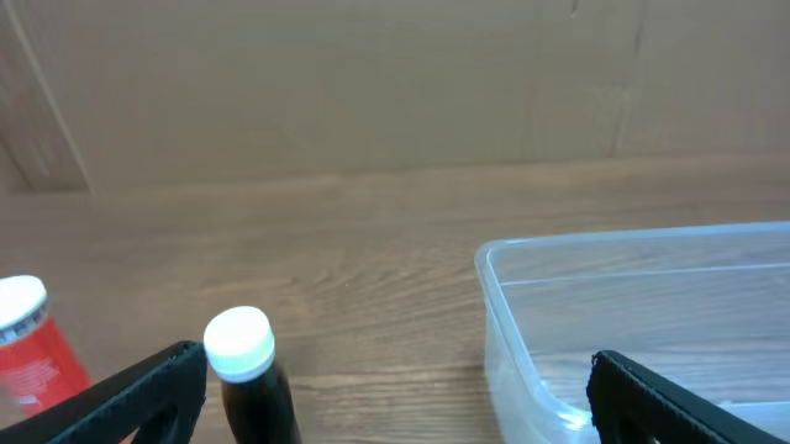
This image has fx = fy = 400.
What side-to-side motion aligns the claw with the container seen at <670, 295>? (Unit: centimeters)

right: 19.7

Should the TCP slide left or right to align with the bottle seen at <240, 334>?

left

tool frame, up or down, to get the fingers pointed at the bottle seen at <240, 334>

down

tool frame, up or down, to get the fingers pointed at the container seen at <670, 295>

down

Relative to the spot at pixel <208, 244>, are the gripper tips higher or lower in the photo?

lower

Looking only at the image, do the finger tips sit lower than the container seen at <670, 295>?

yes

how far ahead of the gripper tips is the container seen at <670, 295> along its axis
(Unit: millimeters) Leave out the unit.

162

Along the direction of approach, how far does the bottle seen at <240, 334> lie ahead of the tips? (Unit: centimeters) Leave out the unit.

6.9

